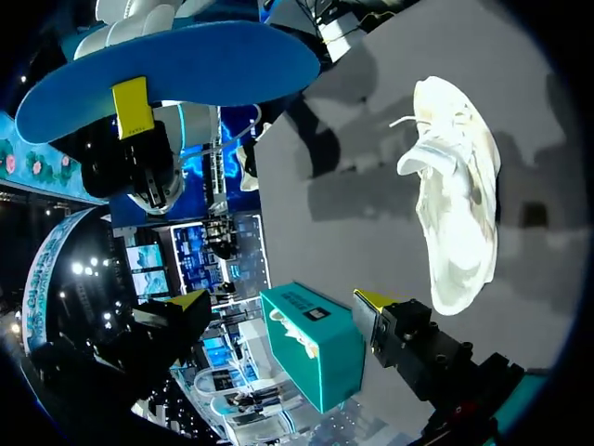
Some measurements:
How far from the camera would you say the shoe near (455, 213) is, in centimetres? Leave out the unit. 14.0
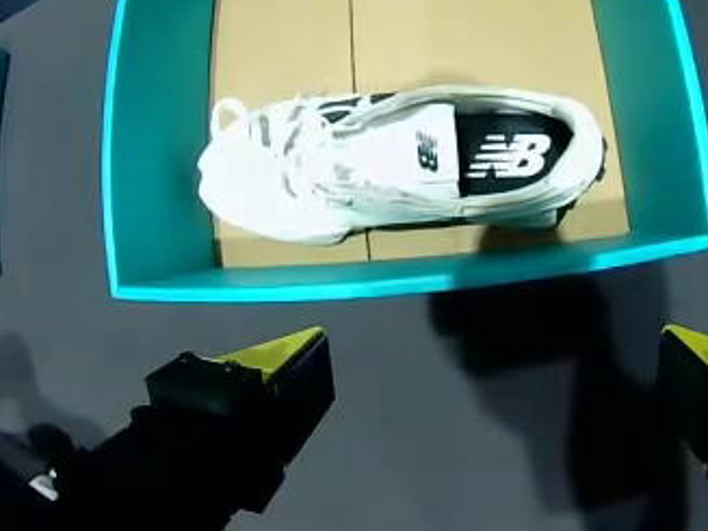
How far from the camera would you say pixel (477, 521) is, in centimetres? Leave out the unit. 37.7
